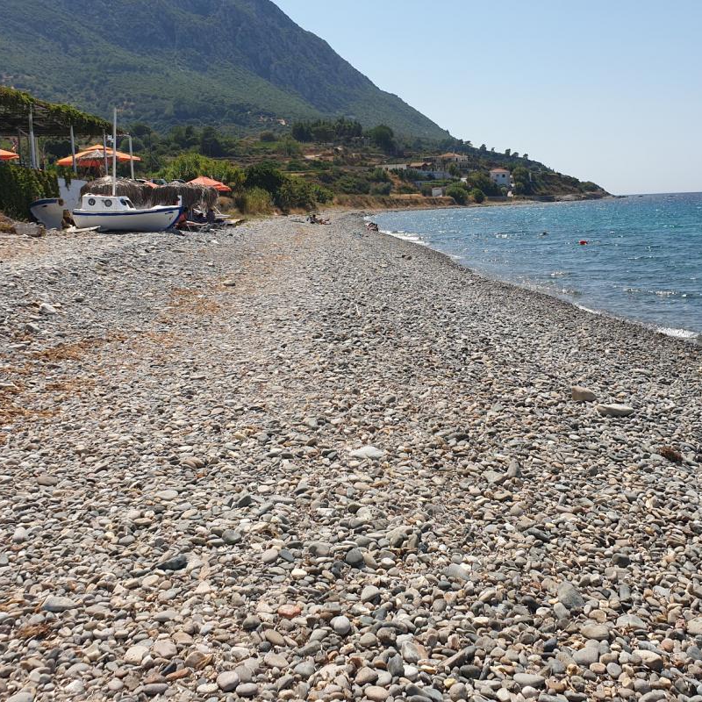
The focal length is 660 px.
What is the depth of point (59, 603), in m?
4.297
